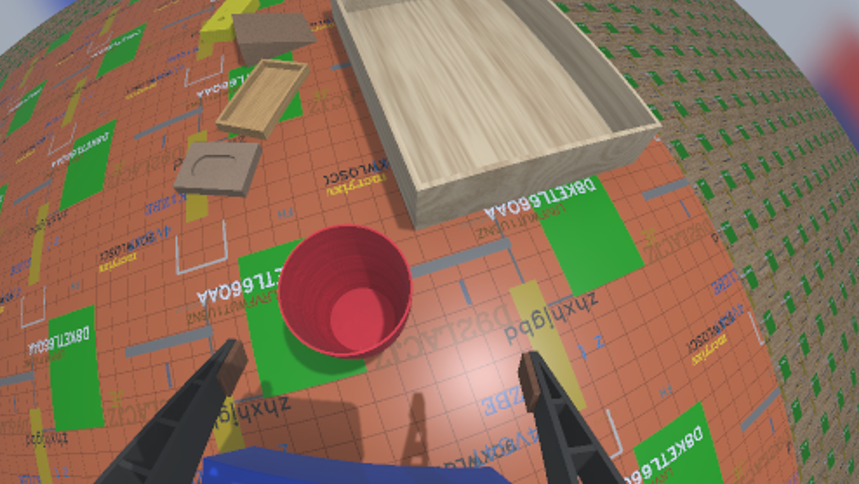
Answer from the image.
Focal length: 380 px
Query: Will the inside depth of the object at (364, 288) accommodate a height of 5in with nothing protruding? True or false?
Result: False
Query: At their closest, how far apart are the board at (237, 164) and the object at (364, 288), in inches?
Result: 4in
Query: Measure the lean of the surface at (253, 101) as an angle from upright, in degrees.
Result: 89 degrees
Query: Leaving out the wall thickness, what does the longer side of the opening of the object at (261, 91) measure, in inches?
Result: 3in
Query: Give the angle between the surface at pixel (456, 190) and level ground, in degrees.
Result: 90 degrees
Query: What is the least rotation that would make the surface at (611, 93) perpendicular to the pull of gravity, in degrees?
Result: 90 degrees
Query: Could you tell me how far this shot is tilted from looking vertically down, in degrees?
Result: 24 degrees
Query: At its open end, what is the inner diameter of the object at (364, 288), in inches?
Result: 2in
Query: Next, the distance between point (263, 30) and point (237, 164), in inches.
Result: 6in
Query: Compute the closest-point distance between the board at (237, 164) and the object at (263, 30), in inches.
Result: 4in
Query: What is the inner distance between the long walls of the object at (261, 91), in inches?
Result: 2in
